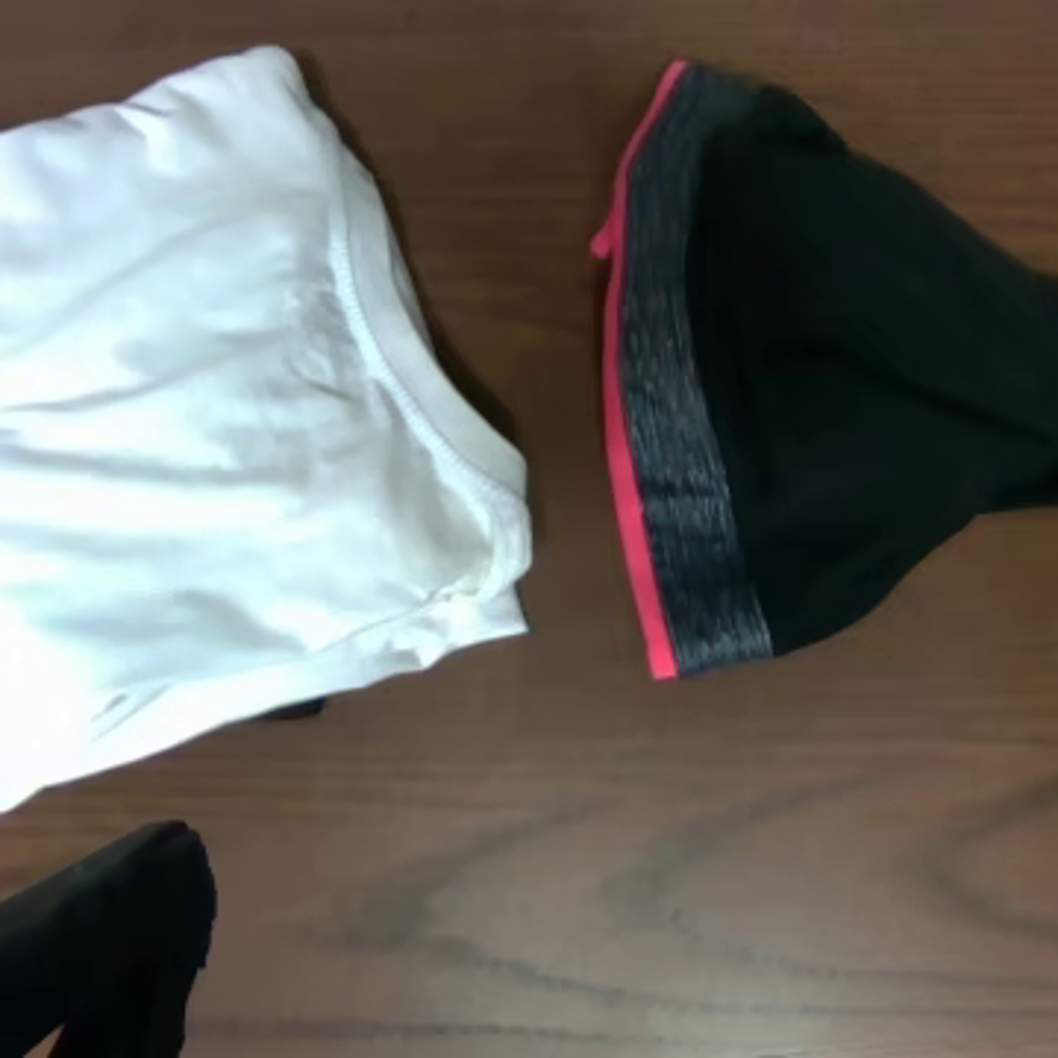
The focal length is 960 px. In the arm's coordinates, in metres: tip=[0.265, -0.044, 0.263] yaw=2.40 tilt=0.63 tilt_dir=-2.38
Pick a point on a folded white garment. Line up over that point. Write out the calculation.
Folded white garment: at (127, 442)
Where the gripper would land: (619, 736)
Gap right in the picture ≈ -0.158 m
Gap up in the picture ≈ 0.093 m
Picture right, in the arm's axes = (cos(yaw), sin(yaw)) = (cos(2.40), sin(2.40)) = (-0.737, 0.675)
Picture up, in the arm's axes = (-sin(yaw), cos(yaw)) = (-0.675, -0.737)
Move = gap right * picture right + gap up * picture up = -0.158 * (-0.737, 0.675) + 0.093 * (-0.675, -0.737) = (0.054, -0.175) m
New position = tip + move = (0.265, -0.044) + (0.054, -0.175) = (0.319, -0.219) m
Distance to move = sqrt(0.054^2 + (-0.175)^2) = 0.183 m
Already lined up (within 0.02 m)? 0.183 >= 0.02, so no
